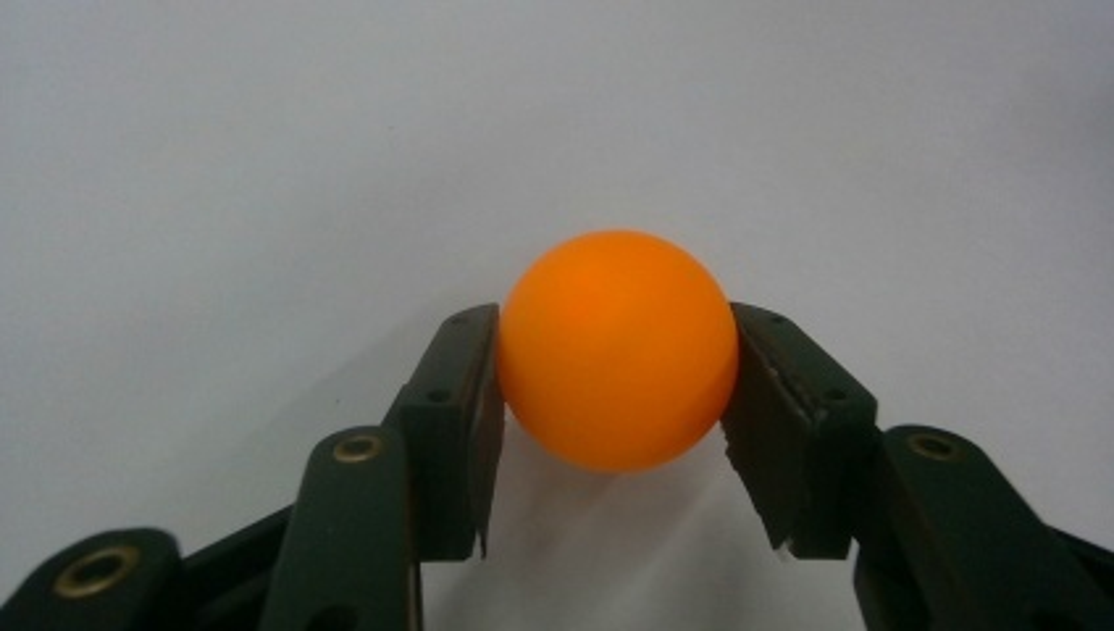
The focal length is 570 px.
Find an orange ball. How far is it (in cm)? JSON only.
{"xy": [616, 350], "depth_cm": 7.2}
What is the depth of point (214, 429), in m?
0.117
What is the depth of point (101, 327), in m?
0.126
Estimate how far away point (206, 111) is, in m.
0.164
